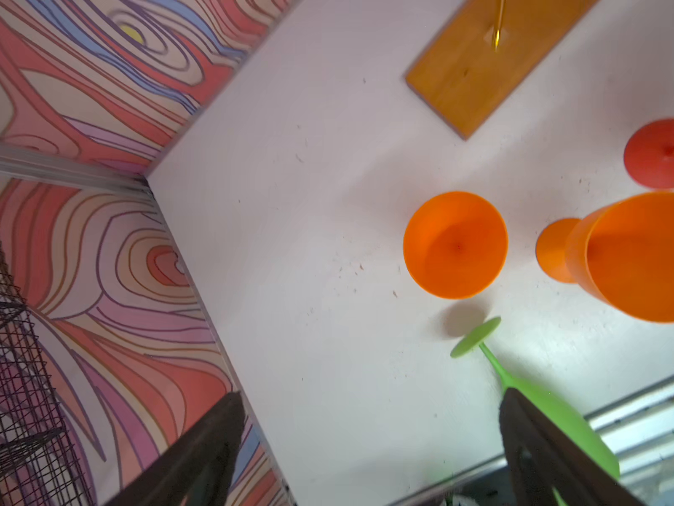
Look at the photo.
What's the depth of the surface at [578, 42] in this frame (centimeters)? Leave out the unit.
31.7
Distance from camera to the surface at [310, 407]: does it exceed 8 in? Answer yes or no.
Yes
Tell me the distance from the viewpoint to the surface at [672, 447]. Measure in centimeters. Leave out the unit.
28.1
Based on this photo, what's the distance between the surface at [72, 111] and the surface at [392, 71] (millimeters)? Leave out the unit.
521
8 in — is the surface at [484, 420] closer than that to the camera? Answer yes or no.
No
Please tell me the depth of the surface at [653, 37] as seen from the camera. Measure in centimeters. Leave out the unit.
28.6
